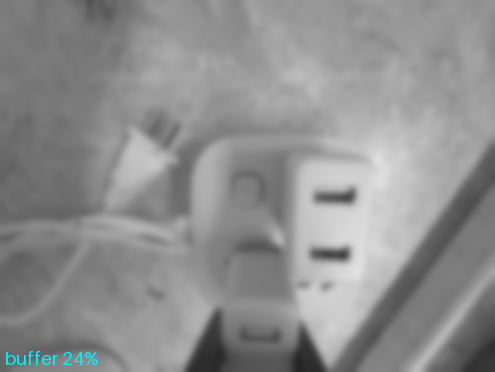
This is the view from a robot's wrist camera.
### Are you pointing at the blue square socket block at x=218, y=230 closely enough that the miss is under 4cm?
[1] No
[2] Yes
2

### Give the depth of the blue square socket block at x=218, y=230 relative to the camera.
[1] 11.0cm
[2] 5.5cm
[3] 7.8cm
1

